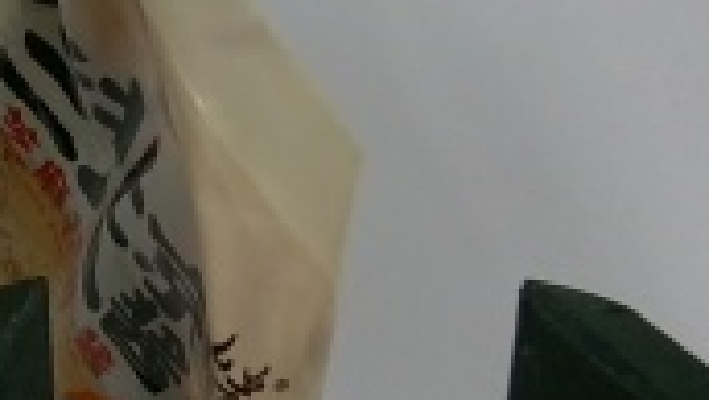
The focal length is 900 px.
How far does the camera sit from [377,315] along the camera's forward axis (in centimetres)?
27.7

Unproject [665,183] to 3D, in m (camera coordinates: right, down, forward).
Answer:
(0.107, -0.005, 0.340)

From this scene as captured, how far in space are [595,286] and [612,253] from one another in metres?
0.015

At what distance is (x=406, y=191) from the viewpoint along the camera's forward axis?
303 mm

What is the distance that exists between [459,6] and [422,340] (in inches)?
5.41

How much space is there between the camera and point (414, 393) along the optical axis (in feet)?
0.879

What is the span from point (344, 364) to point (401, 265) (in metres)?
0.040

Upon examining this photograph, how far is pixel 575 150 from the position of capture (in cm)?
33.4

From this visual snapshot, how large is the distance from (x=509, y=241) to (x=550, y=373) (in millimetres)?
217

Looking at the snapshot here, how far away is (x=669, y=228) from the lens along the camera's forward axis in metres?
0.330

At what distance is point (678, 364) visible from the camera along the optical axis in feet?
0.279

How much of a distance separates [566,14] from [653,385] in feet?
1.000

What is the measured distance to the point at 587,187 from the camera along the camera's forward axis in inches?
12.89

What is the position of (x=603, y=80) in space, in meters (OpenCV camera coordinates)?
(0.090, -0.043, 0.356)

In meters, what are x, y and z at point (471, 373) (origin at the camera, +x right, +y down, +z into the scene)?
(0.035, 0.053, 0.277)

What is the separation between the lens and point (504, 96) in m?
0.337

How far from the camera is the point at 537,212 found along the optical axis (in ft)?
1.035
